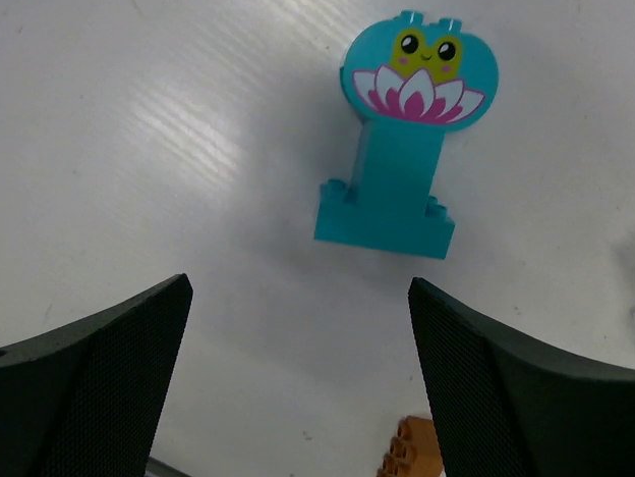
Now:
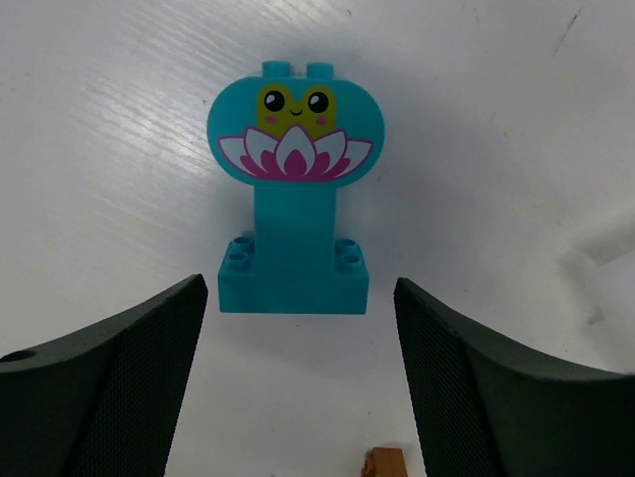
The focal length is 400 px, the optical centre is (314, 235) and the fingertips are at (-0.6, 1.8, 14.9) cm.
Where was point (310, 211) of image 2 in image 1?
[417, 151]
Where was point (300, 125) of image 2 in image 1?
[427, 70]
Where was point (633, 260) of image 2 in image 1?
out of view
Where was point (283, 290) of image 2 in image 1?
[376, 225]
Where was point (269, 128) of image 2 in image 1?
[399, 68]
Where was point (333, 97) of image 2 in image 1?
[460, 48]
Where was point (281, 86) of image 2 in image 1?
[418, 31]
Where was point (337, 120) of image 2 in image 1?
[459, 70]
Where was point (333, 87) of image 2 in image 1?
[461, 39]
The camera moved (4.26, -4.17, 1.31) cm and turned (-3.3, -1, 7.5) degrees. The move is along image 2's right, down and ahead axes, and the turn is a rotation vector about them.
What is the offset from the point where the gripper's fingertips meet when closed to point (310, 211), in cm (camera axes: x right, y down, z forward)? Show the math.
Match in image 1: (417, 151)
Lens distortion: small
With the camera's turn undone = (417, 151) rotated by (3.3, 1, -7.5) degrees = (412, 113)
Disparity in x = 412 − 310 = 102 px
Pixels from centre = 412 − 314 = 98 px
Depth = (focal length × move right − pixels from centre × move ahead) / disparity = (400 × 4.26 − 98 × 1.31) / 102 = (1704 − 128.38) / 102 = 1575.62 / 102 = 15.4 cm
Right of the camera = (x − centre x) × depth / focal length = (310 − 314) × 15.4 / 400 = -0.2 cm
Down from the camera = (y − centre y) × depth / focal length = (211 − 235) × 15.4 / 400 = -0.9 cm
Offset = (right, down, depth) − fingertips = (-0.2, -0.9, 15.4) − (-0.6, 1.8, 14.9) = (0.4, -2.7, 0.5) cm
Would closing now pinch that exact spot? no
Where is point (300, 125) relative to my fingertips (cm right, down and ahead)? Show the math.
Match in image 1: (427, 70)
Lens distortion: small
With the camera's turn undone = (427, 70) rotated by (3.3, 1, -7.5) degrees = (413, 27)
Disparity in x = 413 − 300 = 113 px
Pixels from centre = 413 − 314 = 99 px
Depth = (focal length × move right − pixels from centre × move ahead) / disparity = (400 × 4.26 − 99 × 1.31) / 113 = (1704 − 129.69) / 113 = 1574.31 / 113 = 13.9 cm
Right of the camera = (x − centre x) × depth / focal length = (300 − 314) × 13.9 / 400 = -0.5 cm
Down from the camera = (y − centre y) × depth / focal length = (125 − 235) × 13.9 / 400 = -3.8 cm
Offset = (right, down, depth) − fingertips = (-0.5, -3.8, 13.9) − (-0.6, 1.8, 14.9) = (0.1, -5.6, -1.0) cm
Would closing now pinch that exact spot? no
